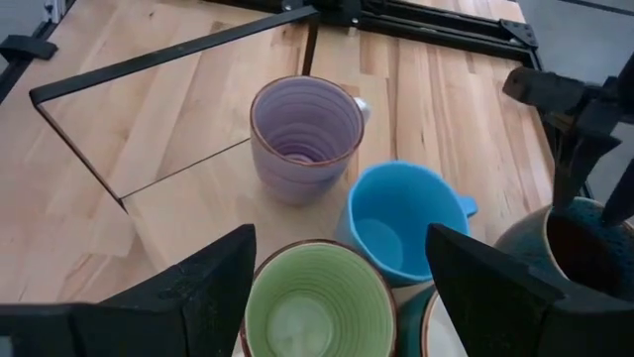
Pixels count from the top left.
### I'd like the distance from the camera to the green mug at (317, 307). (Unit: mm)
About 275 mm.

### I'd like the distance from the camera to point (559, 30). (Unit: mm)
About 2232 mm.

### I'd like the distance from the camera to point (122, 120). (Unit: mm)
About 384 mm.

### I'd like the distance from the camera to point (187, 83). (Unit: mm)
About 426 mm.

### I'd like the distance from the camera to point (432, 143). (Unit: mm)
About 444 mm.

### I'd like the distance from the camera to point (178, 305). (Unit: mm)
About 57 mm.

